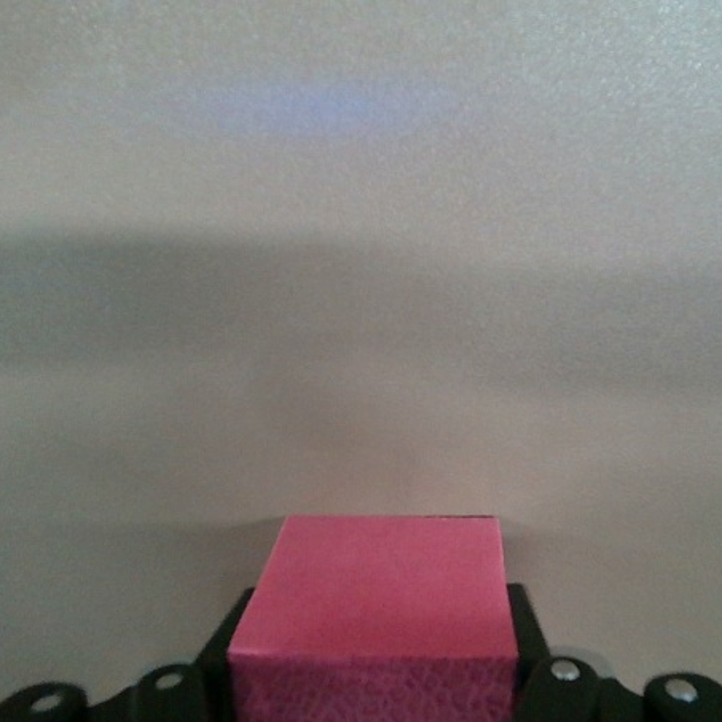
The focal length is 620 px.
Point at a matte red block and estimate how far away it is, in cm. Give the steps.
Pixel: (375, 649)
Endpoints: (231, 640), (514, 640)
Span in the image = 514 - 231 = 283 px
Real span ≈ 5.4 cm
Depth = focal length · real span / span in the image = 620 · 5.4 / 283 = 11.8 cm
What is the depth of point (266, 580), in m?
0.136
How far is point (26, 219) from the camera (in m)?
0.144
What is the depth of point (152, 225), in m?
0.144
